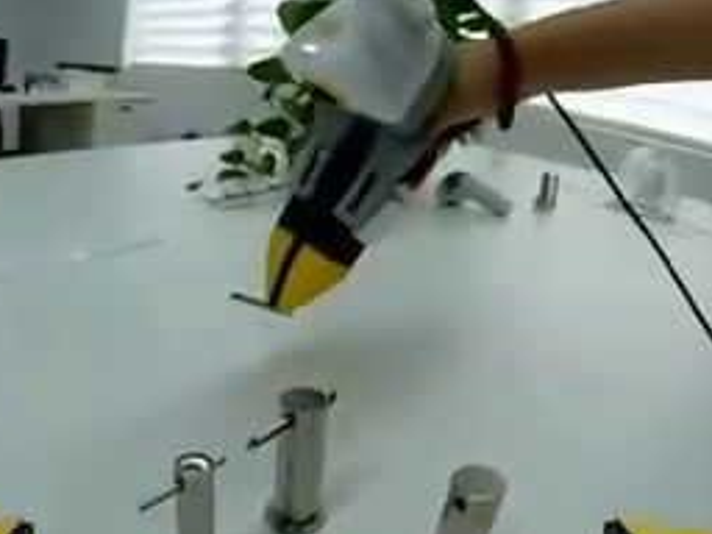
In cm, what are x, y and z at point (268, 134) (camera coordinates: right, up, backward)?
(-12.5, 19.2, -83.2)

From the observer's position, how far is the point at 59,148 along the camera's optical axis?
3240mm

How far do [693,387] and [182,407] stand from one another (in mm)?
385

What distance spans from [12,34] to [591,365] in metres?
5.811

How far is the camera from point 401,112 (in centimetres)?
29.0

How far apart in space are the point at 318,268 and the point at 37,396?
18.2 centimetres

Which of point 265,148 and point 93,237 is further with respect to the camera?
point 265,148

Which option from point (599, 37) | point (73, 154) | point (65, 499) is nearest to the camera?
point (65, 499)

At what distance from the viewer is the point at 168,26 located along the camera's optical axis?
12.152 feet

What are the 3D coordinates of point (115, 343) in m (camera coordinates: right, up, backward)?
(-0.164, -0.053, -0.377)

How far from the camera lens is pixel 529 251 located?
0.743 metres

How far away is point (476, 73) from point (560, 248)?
1.731 ft

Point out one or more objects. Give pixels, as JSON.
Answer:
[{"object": "plant", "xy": [301, 15]}]

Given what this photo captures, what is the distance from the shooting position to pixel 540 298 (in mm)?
572

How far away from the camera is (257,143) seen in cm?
82.2

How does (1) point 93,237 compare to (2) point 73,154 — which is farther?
(2) point 73,154

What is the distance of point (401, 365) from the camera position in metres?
0.405

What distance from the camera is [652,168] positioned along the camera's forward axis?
1281 mm
